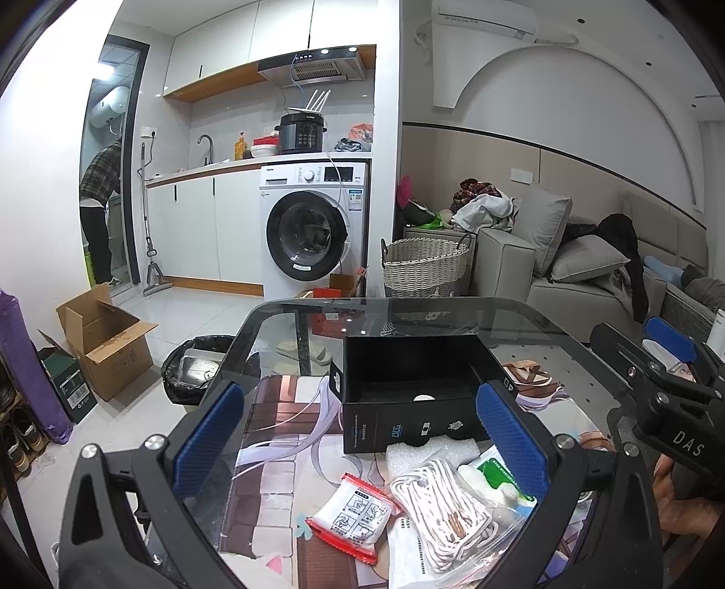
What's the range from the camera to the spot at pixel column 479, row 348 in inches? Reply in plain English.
13.0 inches.
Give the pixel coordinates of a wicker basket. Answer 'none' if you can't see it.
column 424, row 267
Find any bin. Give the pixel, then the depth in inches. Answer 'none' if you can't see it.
column 200, row 367, 22.0 inches
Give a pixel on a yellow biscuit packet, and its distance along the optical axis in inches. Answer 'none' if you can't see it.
none
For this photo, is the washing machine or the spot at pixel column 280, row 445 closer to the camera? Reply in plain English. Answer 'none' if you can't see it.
The spot at pixel column 280, row 445 is closer.
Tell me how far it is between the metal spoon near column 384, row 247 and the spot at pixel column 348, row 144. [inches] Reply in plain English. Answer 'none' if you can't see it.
none
